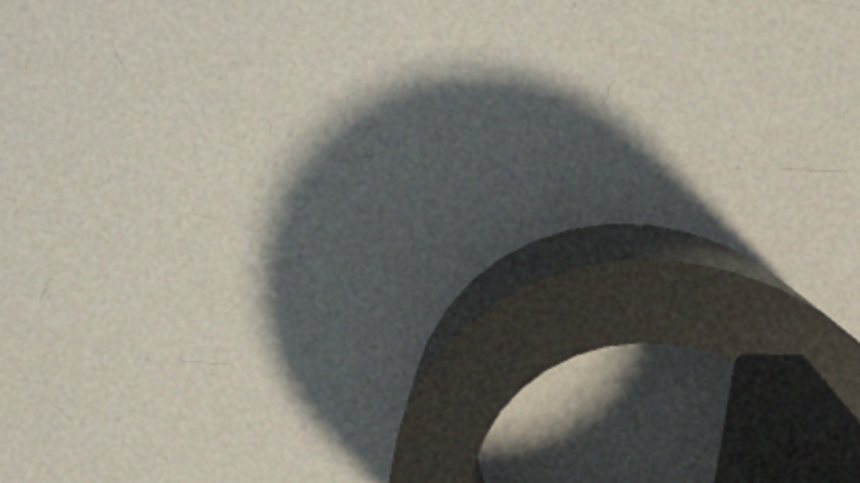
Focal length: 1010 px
**Question:** Along the tool's pointing axis, how far past the tip is the roll of tape near [539, 326]? A rough figure will do. Spell it out.
**Answer:** Eighty-eight millimetres

**Question:** How far is it from the fingertips to the spot at pixel [239, 457]? A rough figure will do. Spell it out.
**Answer:** One hundred seventy-two millimetres

**Question:** Tell me whether the roll of tape near [539, 326] sits left of the fingers. True or false?
**Answer:** False

